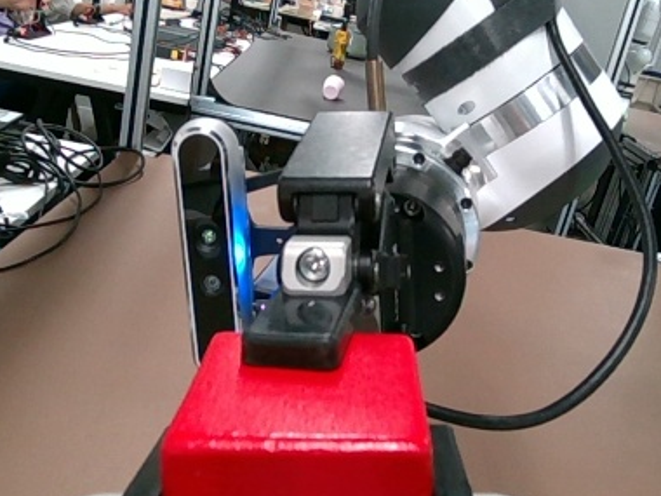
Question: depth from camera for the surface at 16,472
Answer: About 577 mm from the camera.

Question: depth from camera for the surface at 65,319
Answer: About 803 mm from the camera.

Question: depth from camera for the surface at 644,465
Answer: About 756 mm from the camera.

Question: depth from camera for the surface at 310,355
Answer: About 141 mm from the camera.

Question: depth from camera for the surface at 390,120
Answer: About 216 mm from the camera.

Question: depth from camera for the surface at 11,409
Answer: About 644 mm from the camera.

